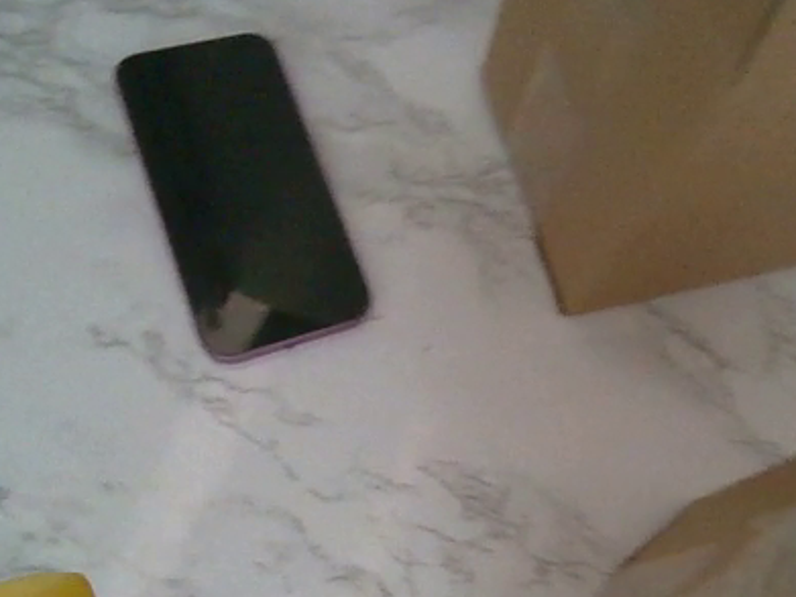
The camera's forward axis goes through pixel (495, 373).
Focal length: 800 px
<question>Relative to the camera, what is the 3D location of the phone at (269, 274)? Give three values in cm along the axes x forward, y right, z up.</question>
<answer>(32.7, -9.3, 4.1)</answer>
